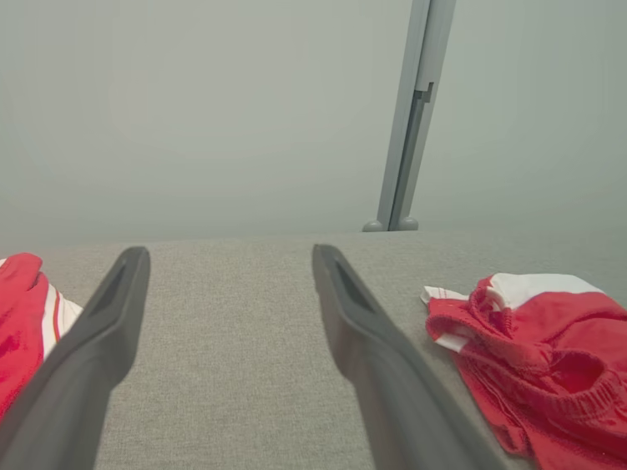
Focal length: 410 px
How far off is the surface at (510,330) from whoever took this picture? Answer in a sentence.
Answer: I'd say 31.4 cm.
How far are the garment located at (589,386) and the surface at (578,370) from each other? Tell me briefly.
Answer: Best guess: 1.2 cm.
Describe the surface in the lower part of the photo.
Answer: a flat grey, fabric-like surface
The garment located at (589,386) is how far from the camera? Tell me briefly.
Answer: Looks like 26.5 cm.
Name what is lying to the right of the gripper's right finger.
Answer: a crumpled red and white garment
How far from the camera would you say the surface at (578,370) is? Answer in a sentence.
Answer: I'd estimate 27.6 cm.
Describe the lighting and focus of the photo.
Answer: The lighting is soft and even, and the scene is mostly in focus, though the gripper fingers look blurry.
